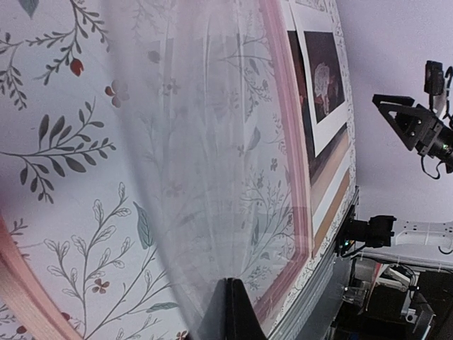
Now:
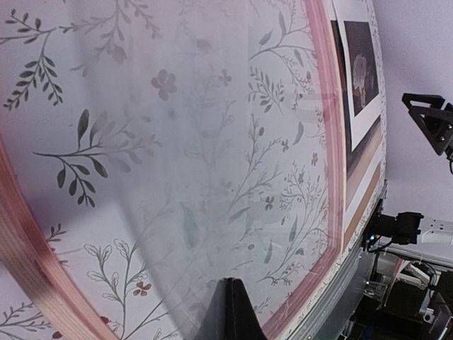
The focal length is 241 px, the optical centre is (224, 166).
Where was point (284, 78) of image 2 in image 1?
[239, 87]
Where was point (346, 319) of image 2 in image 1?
[327, 325]
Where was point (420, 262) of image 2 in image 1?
[397, 264]
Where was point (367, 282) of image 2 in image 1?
[346, 288]
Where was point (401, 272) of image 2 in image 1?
[380, 276]
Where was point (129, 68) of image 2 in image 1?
[85, 78]
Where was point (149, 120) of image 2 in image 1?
[103, 125]
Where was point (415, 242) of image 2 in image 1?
[389, 244]
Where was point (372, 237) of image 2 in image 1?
[346, 243]
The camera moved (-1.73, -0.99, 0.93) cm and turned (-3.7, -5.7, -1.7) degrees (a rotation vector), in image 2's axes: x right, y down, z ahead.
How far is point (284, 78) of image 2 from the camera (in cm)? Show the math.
Same point in image 1: (239, 87)
Lens distortion: too large to triangulate
Depth ≈ 20.6 cm
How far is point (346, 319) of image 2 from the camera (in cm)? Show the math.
Same point in image 1: (327, 325)
Lens distortion: too large to triangulate
Depth ≈ 67.9 cm
